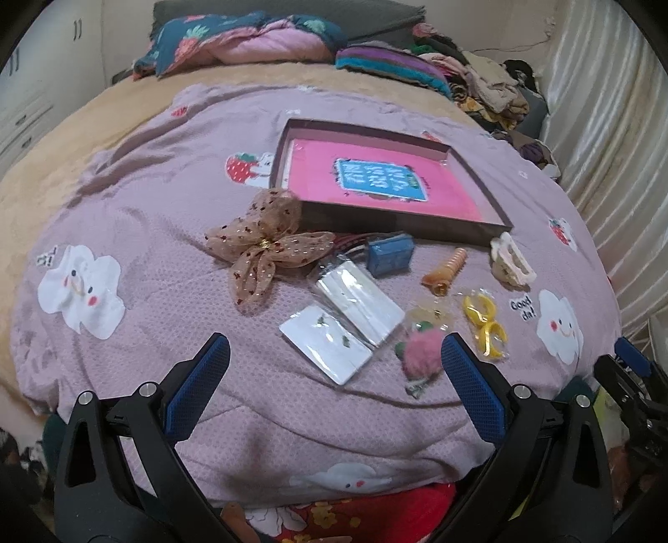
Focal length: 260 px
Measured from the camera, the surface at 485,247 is 29.8 cm away.
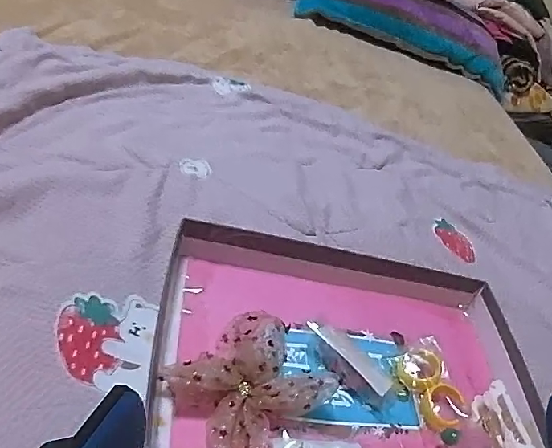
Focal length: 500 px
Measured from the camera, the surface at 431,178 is 67.2 cm away.
